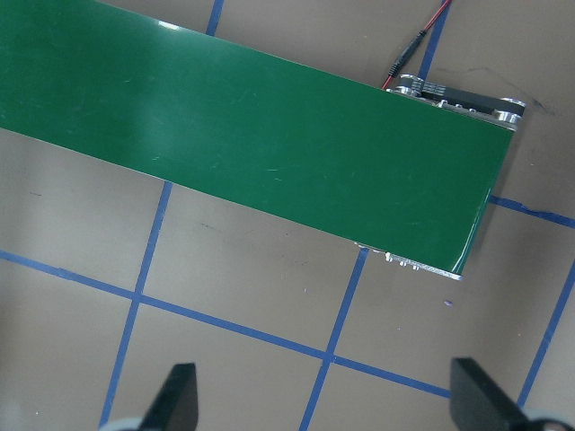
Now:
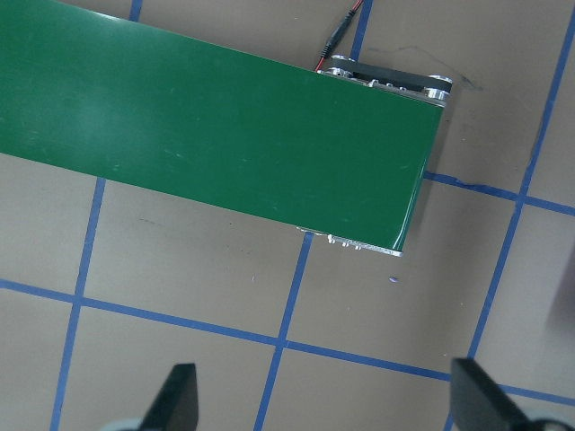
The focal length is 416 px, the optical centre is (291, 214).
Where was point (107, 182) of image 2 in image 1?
[173, 187]
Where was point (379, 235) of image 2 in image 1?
[438, 257]
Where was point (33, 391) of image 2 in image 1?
[89, 381]
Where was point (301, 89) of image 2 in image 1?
[369, 106]
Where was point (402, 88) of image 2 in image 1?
[471, 110]
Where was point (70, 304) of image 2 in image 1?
[130, 301]
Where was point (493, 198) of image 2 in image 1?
[560, 227]
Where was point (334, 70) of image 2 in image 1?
[402, 89]
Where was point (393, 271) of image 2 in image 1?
[449, 294]
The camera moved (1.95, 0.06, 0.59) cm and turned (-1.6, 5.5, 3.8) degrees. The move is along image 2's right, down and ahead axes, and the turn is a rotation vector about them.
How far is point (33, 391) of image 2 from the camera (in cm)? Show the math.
In image 1: (89, 381)
Lens distortion: small
With the camera's turn undone = (89, 381) rotated by (1.6, -5.5, -3.8) degrees = (52, 391)
Parallax in x = 52 - 33 = 19 px
Pixels from centre = 52 - 291 = -239 px
Depth = (focal length * move right - pixels from centre * move ahead) / parallax = (416 * 1.95 - (-239) * 0.59) / 19 = (811.2 - (-141.01)) / 19 = 952.21 / 19 = 50.1 cm
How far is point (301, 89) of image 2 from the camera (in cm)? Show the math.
In image 1: (369, 106)
Lens distortion: small
With the camera's turn undone = (369, 106) rotated by (1.6, -5.5, -3.8) degrees = (321, 91)
Parallax in x = 321 - 301 = 20 px
Pixels from centre = 321 - 291 = 30 px
Depth = (focal length * move right - pixels from centre * move ahead) / parallax = (416 * 1.95 - 30 * 0.59) / 20 = (811.2 - 17.7) / 20 = 793.5 / 20 = 39.7 cm
